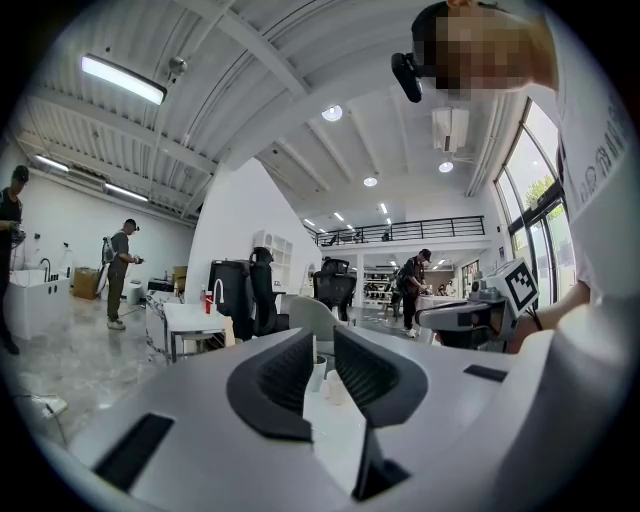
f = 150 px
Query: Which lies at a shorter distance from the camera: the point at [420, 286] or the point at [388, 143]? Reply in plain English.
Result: The point at [420, 286] is nearer.
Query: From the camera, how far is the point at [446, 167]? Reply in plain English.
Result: Roughly 12.6 ft from the viewpoint.
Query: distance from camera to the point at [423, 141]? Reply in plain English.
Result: Around 12.9 ft.
